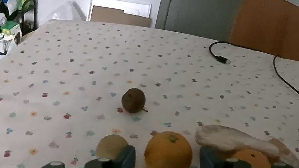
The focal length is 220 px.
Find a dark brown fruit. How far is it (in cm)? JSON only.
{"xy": [133, 100], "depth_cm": 22.0}
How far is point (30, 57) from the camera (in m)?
0.266
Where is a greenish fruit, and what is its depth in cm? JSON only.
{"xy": [112, 147], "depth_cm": 15.8}
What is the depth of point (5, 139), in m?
0.155
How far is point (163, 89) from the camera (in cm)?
27.5
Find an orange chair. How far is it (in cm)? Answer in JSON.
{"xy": [283, 29], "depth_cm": 68.3}
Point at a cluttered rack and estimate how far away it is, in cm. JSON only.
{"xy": [4, 20], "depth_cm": 120.6}
